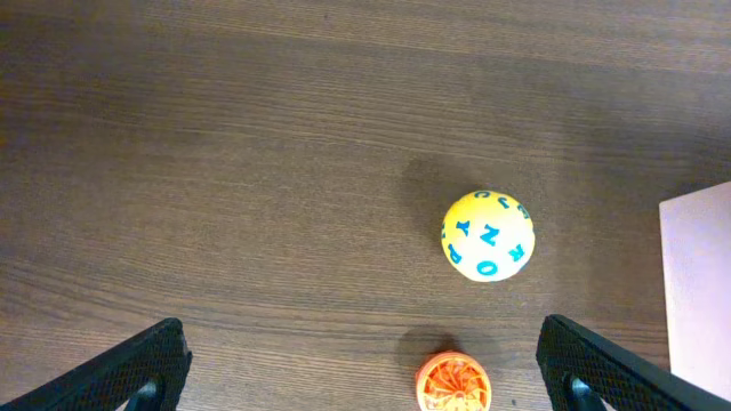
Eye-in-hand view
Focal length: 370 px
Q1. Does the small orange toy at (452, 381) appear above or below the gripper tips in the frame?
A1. Below.

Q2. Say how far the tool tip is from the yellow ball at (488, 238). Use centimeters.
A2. 17.0 cm.

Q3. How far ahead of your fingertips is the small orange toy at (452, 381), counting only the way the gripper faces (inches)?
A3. 4.2 in.

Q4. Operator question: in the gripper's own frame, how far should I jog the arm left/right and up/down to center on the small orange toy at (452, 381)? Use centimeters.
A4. Right 6.1 cm, down 15.2 cm.

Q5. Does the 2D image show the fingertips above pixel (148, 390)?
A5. Yes.

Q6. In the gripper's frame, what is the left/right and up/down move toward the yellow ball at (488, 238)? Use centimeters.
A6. Right 8.1 cm, down 5.4 cm.

